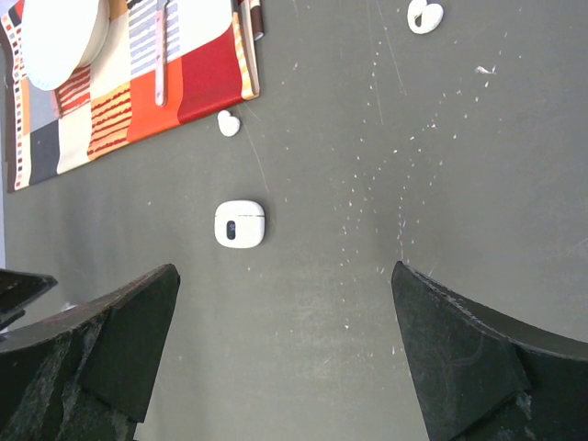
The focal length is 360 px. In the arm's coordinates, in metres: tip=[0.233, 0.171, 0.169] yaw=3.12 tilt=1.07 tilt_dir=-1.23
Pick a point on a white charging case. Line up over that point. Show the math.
White charging case: pixel (240, 220)
Where the gripper would land: (395, 265)
Error right in the picture: about -0.134 m
Error up in the picture: about 0.040 m
Picture right, in the arm's axes = (cos(yaw), sin(yaw)) = (cos(3.12), sin(3.12)) = (-1.000, 0.022)
Picture up, in the arm's axes = (-sin(yaw), cos(yaw)) = (-0.022, -1.000)
Move = error right * picture right + error up * picture up = -0.134 * (-1.000, 0.022) + 0.040 * (-0.022, -1.000) = (0.133, -0.043) m
New position = tip + move = (0.233, 0.171) + (0.133, -0.043) = (0.366, 0.128) m
Distance to move = sqrt(0.133^2 + (-0.043)^2) = 0.140 m
Lined up to begin with (within 0.02 m)? 0.140 >= 0.02, so no
